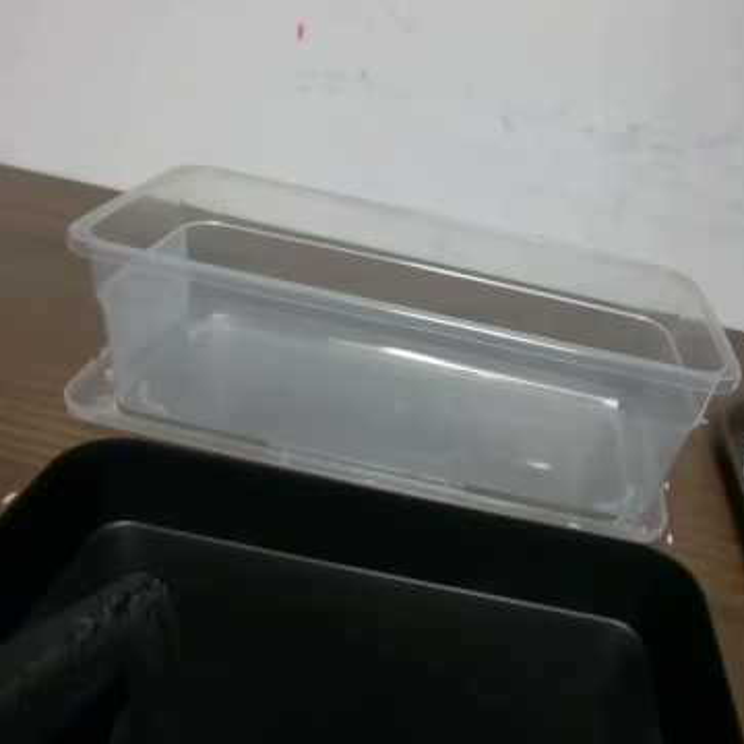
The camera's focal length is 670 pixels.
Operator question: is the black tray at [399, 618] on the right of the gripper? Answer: No
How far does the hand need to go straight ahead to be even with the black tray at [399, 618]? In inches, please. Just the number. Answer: 5.4
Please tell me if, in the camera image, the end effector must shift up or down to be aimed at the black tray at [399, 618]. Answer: down
